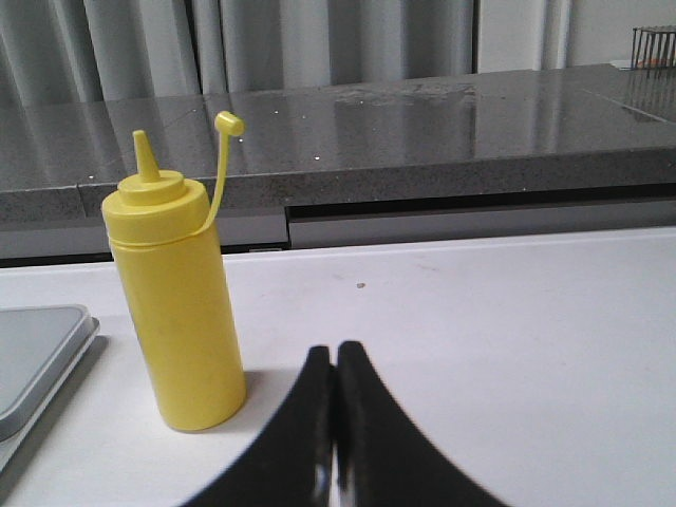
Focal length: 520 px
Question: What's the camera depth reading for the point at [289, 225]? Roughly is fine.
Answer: Approx. 0.62 m

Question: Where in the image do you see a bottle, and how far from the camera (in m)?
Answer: [174, 306], 0.32 m

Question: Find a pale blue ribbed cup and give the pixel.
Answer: The camera can't see the pale blue ribbed cup from here.

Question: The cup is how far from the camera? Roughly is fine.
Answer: This photo doesn't show any cup.

